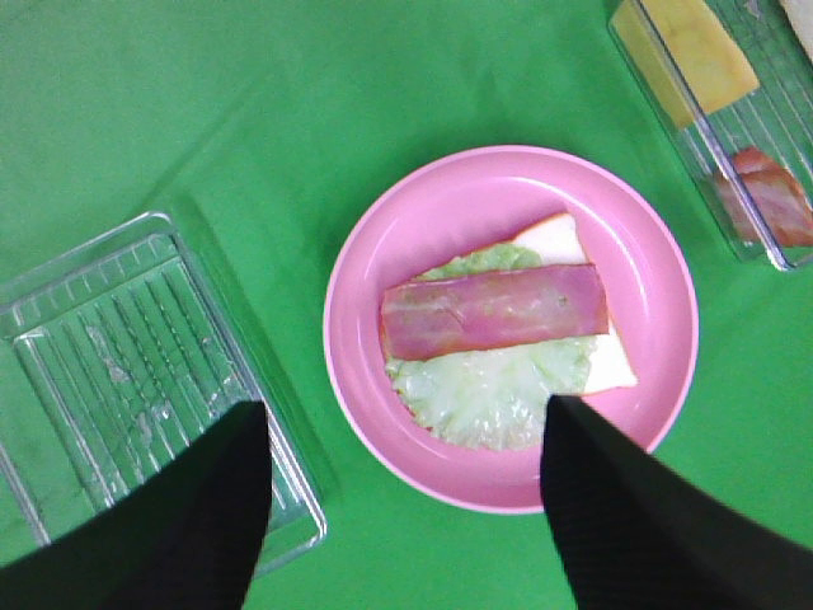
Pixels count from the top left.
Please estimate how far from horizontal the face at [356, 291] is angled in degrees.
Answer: 40
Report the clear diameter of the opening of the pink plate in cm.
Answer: 19.5
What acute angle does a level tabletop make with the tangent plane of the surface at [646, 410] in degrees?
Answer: 50
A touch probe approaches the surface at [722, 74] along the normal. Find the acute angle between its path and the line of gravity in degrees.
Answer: 86
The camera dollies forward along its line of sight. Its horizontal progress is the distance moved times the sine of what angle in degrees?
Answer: 2
